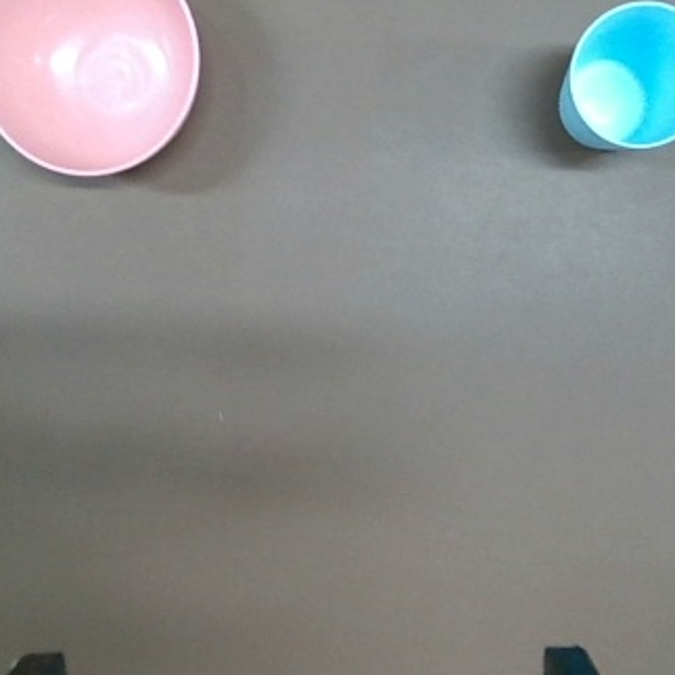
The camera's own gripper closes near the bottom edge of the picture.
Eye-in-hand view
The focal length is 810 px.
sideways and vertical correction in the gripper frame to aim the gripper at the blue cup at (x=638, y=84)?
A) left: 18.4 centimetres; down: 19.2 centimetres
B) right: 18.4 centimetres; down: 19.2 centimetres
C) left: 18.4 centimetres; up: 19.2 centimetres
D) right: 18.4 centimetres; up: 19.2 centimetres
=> D) right: 18.4 centimetres; up: 19.2 centimetres
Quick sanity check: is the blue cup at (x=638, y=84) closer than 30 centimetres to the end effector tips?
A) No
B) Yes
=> A) No
